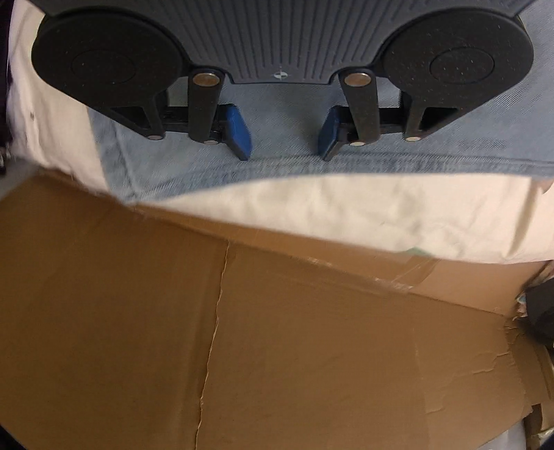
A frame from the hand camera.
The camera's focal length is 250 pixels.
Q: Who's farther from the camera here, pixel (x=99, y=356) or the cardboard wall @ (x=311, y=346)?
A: the cardboard wall @ (x=311, y=346)
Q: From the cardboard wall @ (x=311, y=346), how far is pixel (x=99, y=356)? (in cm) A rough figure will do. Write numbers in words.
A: fourteen centimetres
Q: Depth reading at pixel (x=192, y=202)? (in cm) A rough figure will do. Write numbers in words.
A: seventeen centimetres
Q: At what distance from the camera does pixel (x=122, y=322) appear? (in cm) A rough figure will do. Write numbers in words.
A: twelve centimetres
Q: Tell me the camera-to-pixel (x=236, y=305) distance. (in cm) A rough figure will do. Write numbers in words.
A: seventeen centimetres
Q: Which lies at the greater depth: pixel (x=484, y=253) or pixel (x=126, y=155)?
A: pixel (x=484, y=253)
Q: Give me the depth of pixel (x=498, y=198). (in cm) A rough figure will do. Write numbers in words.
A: sixteen centimetres
